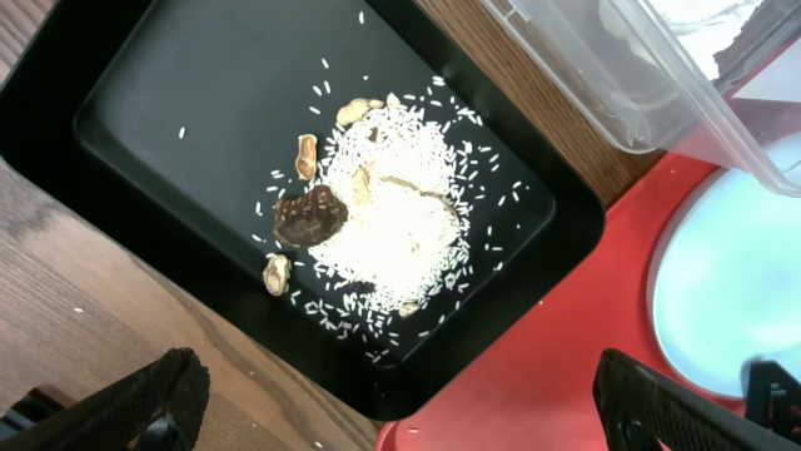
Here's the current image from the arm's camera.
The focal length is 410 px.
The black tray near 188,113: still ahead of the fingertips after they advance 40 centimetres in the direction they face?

Nope.

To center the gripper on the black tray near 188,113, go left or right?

Left.

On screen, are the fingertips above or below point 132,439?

Above.

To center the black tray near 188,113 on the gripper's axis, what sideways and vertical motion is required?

Left by 11.9 centimetres, up by 3.0 centimetres.

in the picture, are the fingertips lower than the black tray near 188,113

Yep.

